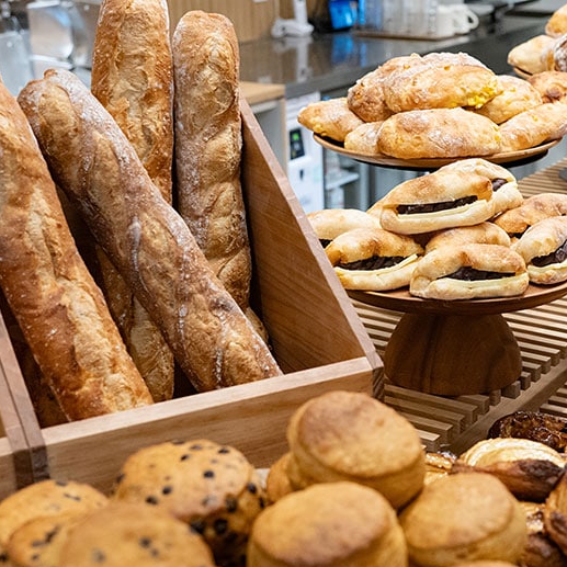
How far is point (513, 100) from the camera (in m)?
1.73
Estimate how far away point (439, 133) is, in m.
1.56
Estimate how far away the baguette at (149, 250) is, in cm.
99.0
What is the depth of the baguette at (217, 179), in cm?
113.3
